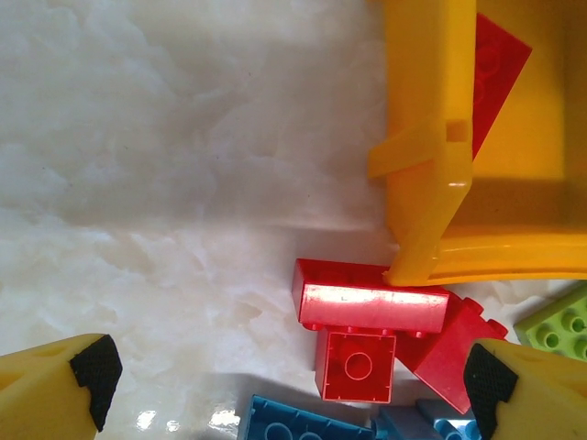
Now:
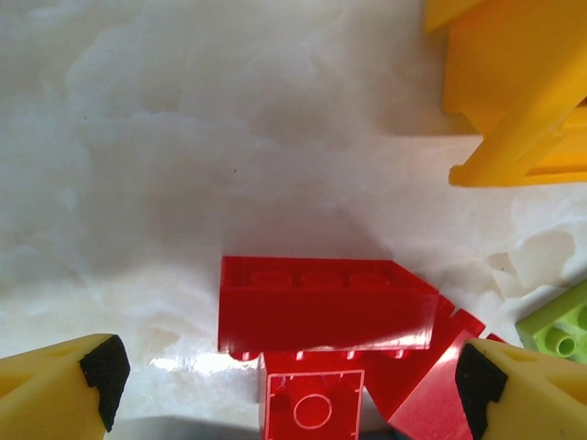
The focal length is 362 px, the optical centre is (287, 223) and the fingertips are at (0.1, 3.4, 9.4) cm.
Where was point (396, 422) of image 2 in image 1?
[419, 374]
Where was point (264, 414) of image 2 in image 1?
[323, 368]
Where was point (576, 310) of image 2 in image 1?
[559, 313]
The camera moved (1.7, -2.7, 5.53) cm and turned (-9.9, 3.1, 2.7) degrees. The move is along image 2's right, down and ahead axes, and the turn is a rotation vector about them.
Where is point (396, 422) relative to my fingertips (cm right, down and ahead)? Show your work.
Match in image 1: (419, 374)
Lens distortion: small
Corrected for the turn = (419, 374) rotated by (9.9, -3.1, -2.7) degrees = (396, 298)
Disparity in y = 298 - 422 = -124 px
Pixels from centre = 298 - 223 = 75 px
Depth = (focal length * move down - pixels from centre * move ahead) / disparity = (362 * (-2.7) - 75 * 5.53) / (-124) = (-977.4 - 414.75) / (-124) = -1392.15 / (-124) = 11.2 cm
Right of the camera = (x - centre x) * depth / focal length = (396 - 287) * 11.2 / 362 = 3.4 cm
Down from the camera = (y - centre y) * depth / focal length = (422 - 223) * 11.2 / 362 = 6.2 cm
From the fingertips = (right, down, depth) - fingertips = (3.4, 6.2, 11.2) - (0.1, 3.4, 9.4) = (3.3, 2.8, 1.8) cm
If I closed now, would that point be between the fingertips? no
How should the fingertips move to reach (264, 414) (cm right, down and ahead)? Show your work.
Match in image 1: (323, 368)
Lens distortion: small
Corrected for the turn = (323, 368) rotated by (9.9, -3.1, -2.7) degrees = (307, 298)
Disparity in y = 298 - 414 = -116 px
Pixels from centre = 298 - 223 = 75 px
Depth = (focal length * move down - pixels from centre * move ahead) / disparity = (362 * (-2.7) - 75 * 5.53) / (-116) = (-977.4 - 414.75) / (-116) = -1392.15 / (-116) = 12.0 cm
Right of the camera = (x - centre x) * depth / focal length = (264 - 287) * 12.0 / 362 = -0.8 cm
Down from the camera = (y - centre y) * depth / focal length = (414 - 223) * 12.0 / 362 = 6.3 cm
From the fingertips = (right, down, depth) - fingertips = (-0.8, 6.3, 12.0) - (0.1, 3.4, 9.4) = (-0.9, 2.9, 2.6) cm
If I closed now, would that point be between the fingertips? no
